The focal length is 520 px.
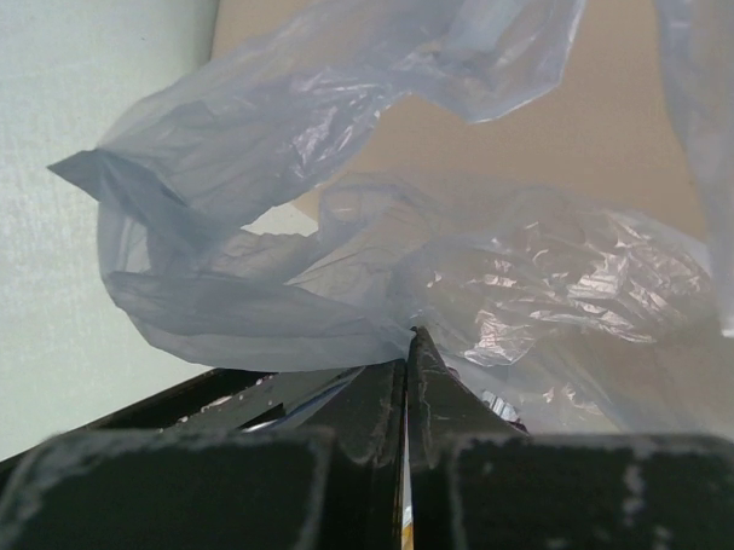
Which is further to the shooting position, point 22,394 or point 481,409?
point 22,394

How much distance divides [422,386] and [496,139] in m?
0.116

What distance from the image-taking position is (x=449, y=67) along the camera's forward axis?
0.168m

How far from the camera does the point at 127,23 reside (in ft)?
0.744

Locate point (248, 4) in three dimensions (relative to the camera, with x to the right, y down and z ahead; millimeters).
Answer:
(-54, -125, 243)

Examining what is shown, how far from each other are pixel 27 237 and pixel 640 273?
0.251 m

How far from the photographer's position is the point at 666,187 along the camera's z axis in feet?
0.529

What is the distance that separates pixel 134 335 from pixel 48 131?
0.412 feet

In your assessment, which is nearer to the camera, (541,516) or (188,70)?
(541,516)

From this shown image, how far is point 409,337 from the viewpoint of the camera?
13.2cm

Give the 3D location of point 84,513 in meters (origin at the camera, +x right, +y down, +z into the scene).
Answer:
(-0.017, 0.014, 0.032)

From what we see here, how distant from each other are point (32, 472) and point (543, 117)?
0.174 metres

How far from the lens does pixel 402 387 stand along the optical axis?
10.2cm

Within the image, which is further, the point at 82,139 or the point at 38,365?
the point at 38,365

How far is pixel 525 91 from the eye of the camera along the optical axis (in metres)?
0.166

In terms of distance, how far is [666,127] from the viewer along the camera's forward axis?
15.7cm

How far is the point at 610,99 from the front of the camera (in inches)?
6.35

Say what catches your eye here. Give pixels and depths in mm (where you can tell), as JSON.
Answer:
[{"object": "beige bin wall", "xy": [574, 126], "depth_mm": 168}, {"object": "crinkled bag", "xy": [260, 307]}]
